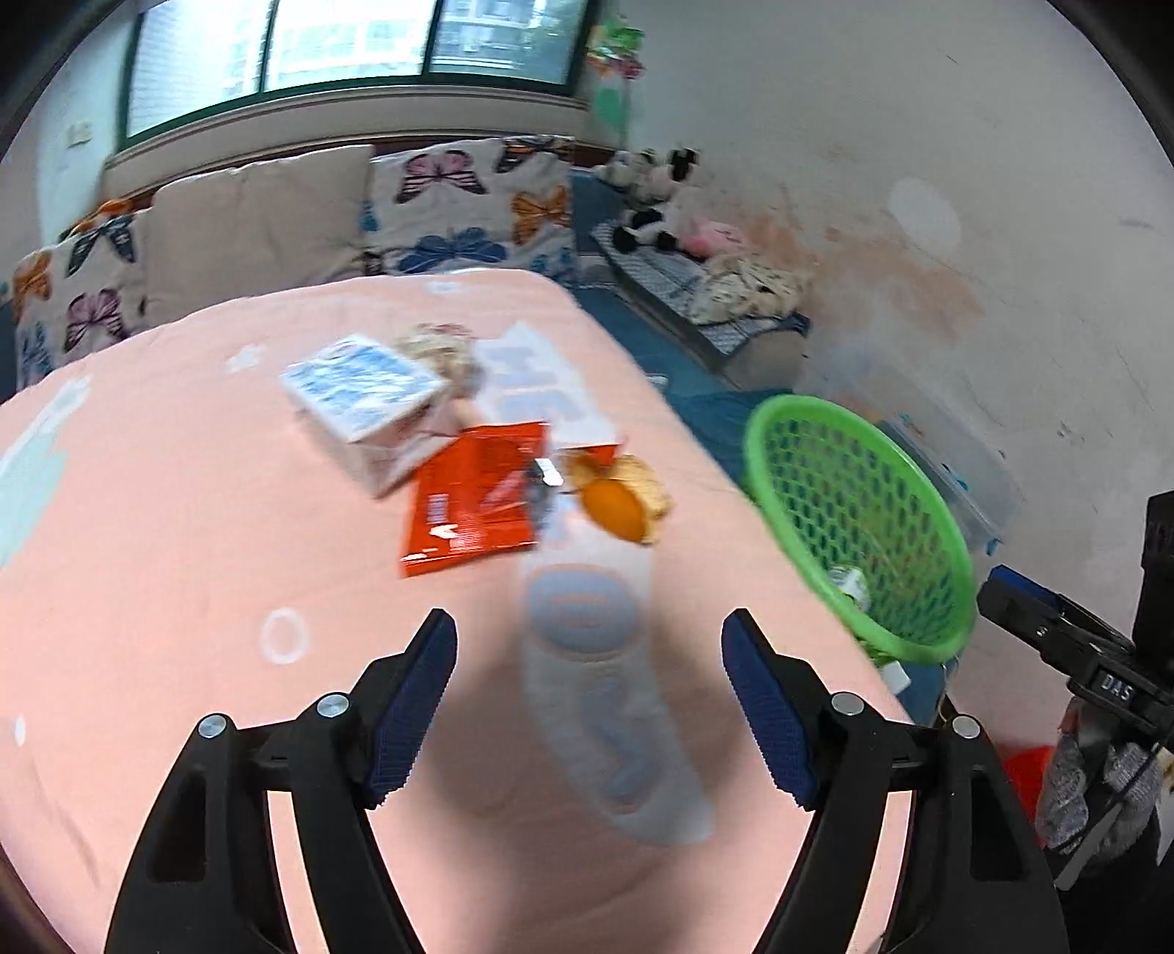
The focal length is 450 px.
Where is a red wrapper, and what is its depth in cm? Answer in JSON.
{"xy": [478, 505], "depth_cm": 22.6}
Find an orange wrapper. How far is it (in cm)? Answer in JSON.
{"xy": [621, 500], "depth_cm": 23.8}
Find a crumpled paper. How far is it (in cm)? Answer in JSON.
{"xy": [439, 348], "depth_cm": 26.7}
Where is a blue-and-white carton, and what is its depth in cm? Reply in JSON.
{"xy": [364, 410], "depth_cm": 20.8}
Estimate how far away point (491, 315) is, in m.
0.403
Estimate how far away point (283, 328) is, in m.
0.333
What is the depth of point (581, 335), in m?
0.404
